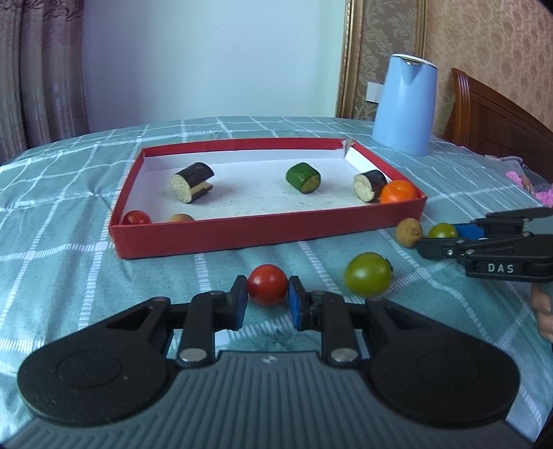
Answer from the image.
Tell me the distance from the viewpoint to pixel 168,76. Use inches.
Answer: 38.3 in
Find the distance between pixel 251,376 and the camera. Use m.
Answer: 0.054 m
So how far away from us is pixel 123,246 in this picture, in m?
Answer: 0.178 m
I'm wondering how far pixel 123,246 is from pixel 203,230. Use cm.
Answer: 6.6 cm
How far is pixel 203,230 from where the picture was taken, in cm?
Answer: 19.1 cm
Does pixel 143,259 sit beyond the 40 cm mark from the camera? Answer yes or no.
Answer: No
